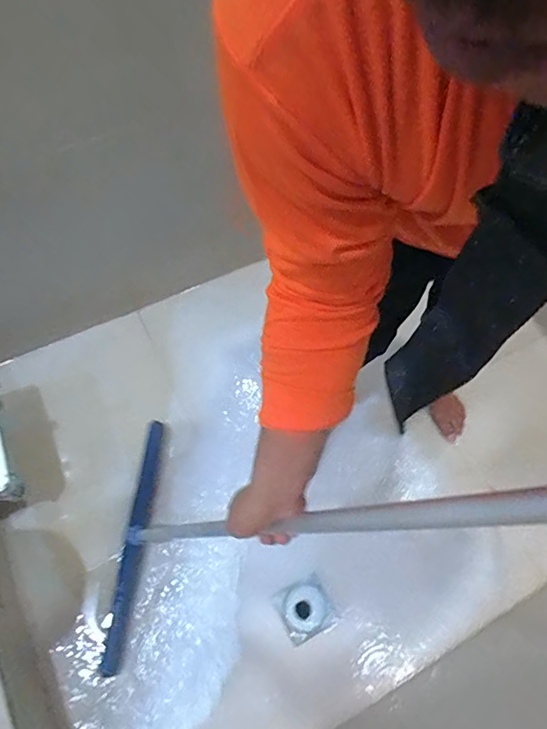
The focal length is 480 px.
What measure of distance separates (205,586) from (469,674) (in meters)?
0.59

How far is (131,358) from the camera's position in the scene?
138.8 centimetres

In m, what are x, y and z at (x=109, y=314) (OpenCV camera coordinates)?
(-0.480, -0.147, 1.406)

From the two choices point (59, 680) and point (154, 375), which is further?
point (154, 375)

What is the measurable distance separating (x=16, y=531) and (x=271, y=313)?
1.04 metres

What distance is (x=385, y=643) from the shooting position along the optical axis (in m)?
1.10

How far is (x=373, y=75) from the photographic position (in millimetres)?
215

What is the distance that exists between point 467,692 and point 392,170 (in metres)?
1.09

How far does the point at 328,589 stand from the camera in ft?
3.83

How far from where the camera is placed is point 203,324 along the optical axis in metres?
1.43

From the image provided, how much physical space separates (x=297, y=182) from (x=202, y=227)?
1.08 meters

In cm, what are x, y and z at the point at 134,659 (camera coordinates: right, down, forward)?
(-30.7, 65.1, 105.9)

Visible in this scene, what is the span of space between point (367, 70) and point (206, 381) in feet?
3.84

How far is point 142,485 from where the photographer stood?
3.879 ft

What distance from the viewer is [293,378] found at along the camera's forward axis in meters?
0.47

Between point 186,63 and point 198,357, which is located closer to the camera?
point 186,63

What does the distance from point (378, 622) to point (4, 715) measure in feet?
2.56

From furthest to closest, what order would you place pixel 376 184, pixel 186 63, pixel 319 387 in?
pixel 186 63 > pixel 319 387 > pixel 376 184

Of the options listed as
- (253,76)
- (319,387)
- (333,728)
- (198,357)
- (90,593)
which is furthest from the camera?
(198,357)

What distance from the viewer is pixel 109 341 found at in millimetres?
1409

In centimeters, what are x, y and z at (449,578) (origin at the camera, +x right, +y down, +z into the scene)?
(43.3, 52.6, 117.8)

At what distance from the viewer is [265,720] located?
1.00 m

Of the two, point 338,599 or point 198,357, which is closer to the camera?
point 338,599
